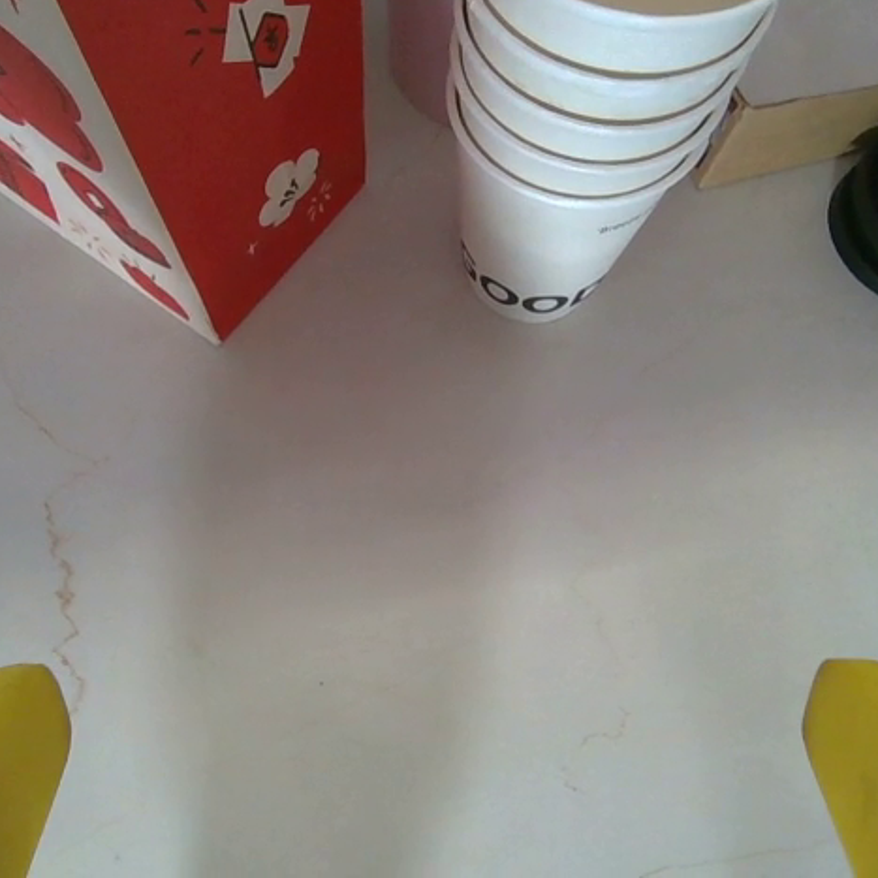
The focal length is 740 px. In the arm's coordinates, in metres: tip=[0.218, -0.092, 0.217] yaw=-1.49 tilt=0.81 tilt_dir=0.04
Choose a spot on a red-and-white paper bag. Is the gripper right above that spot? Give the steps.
Red-and-white paper bag: pixel (100, 109)
Spot straight below the gripper: (411, 701)
Offset right in the picture ~ -0.084 m
Offset up in the picture ~ 0.148 m
Picture right, in the arm's axes = (cos(yaw), sin(yaw)) = (cos(-1.49), sin(-1.49)) = (0.081, -0.997)
Picture up, in the arm's axes = (-sin(yaw), cos(yaw)) = (0.997, 0.081)
Move = offset right * picture right + offset up * picture up = -0.084 * (0.081, -0.997) + 0.148 * (0.997, 0.081) = (0.141, 0.096) m
Target = tip + move = (0.218, -0.092) + (0.141, 0.096) = (0.359, 0.004) m
Length of the move = sqrt(0.141**2 + 0.096**2) = 0.171 m
Lined up (within 0.02 m)? 0.171 >= 0.02, so no
